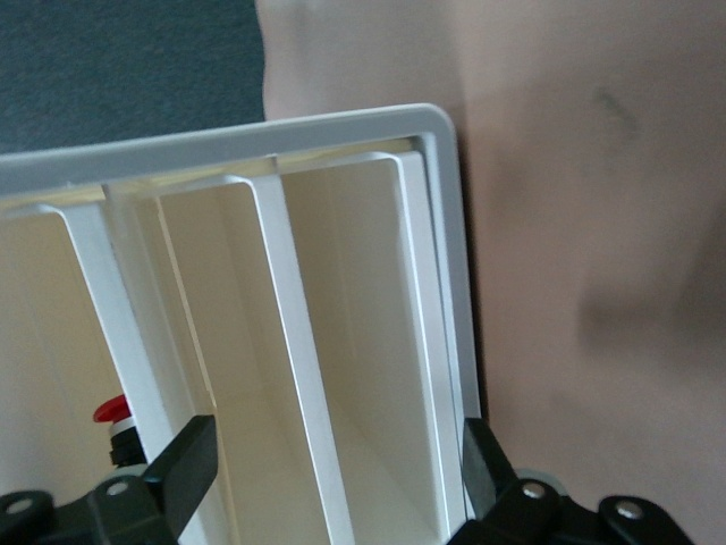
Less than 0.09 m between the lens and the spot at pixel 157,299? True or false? false
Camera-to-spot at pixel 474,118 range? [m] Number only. 0.191
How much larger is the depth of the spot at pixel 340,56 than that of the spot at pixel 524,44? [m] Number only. 0.154
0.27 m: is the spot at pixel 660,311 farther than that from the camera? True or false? false
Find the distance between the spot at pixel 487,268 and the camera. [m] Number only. 0.207
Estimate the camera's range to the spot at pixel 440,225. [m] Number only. 0.207
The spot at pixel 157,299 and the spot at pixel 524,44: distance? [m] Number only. 0.175
